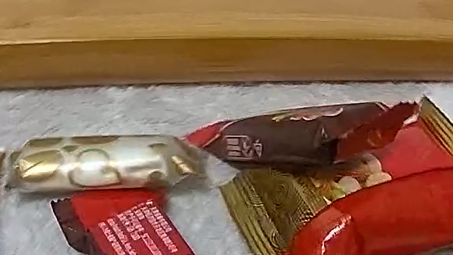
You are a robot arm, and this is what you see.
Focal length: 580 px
If detections are sorted by top-left-origin y in ascending order, which comes first, the red-gold packet at (388,222) or the gold-white bar? -> the gold-white bar
If a hook dragged the gold-white bar horizontally until it lined up with the picture's centre, would it move right or left? -> right
Suppose the gold-white bar and the red-gold packet at (388,222) swapped positions. From the camera's view, which side of the red-gold packet at (388,222) would the gold-white bar sit on, left or right? -> right
Taking the top-left corner as the origin, which would have the maximum y pixel coordinate, the red-gold packet at (388,222) or the gold-white bar? -> the red-gold packet
